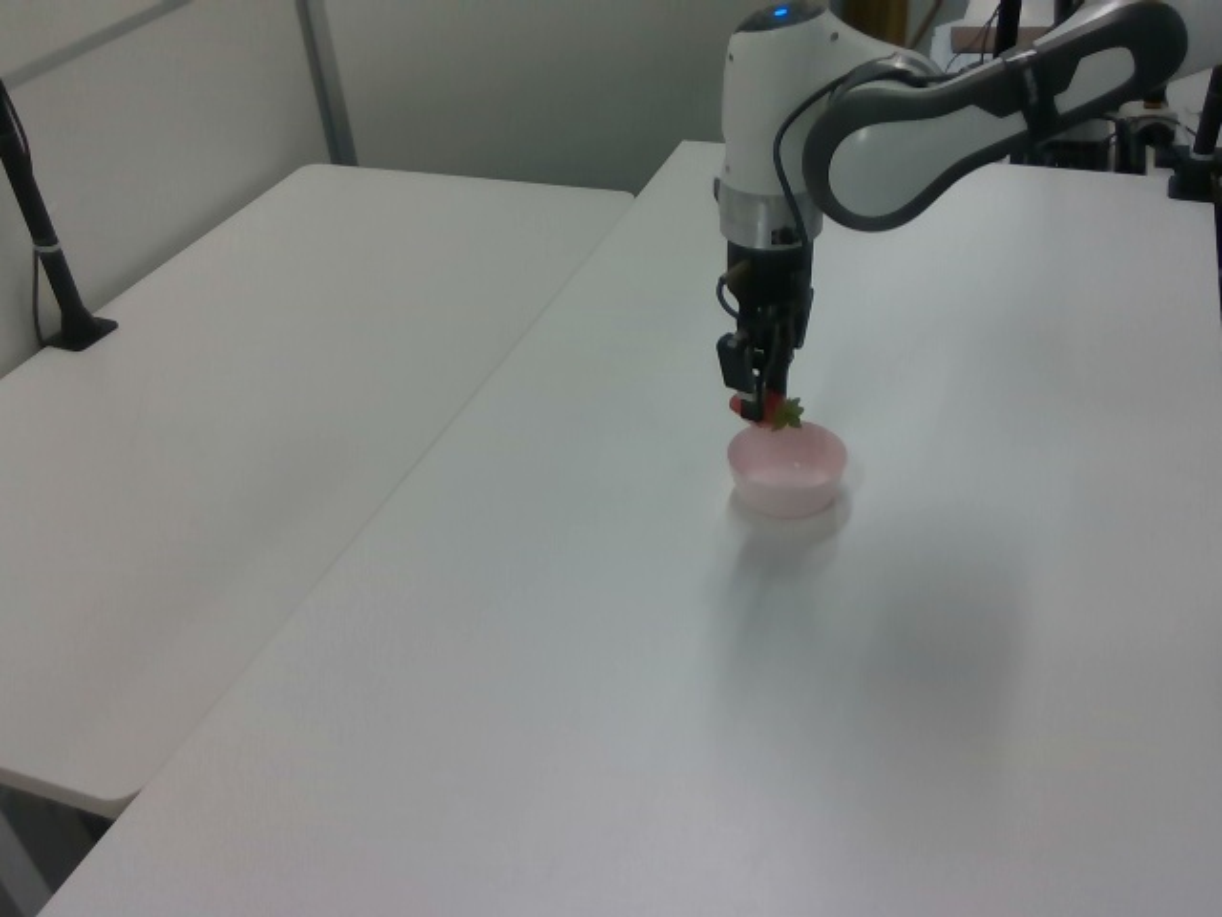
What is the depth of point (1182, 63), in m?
0.77
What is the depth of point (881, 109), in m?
0.80
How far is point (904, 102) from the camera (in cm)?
79.9
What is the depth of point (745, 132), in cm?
90.9
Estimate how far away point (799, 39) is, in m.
0.86
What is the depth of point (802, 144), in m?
0.91
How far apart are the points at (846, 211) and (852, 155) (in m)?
0.04
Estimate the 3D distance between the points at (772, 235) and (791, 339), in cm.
13.6
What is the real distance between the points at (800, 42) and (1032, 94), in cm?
17.9
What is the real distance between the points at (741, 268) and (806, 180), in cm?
9.4
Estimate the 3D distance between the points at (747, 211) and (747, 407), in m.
0.19
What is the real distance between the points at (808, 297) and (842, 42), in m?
0.26
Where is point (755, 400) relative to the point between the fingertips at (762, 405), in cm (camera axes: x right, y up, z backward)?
-1.2, 0.4, 3.5
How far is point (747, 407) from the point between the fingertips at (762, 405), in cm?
4.0
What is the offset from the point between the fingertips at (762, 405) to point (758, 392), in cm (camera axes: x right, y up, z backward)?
-0.9, 1.0, 4.2
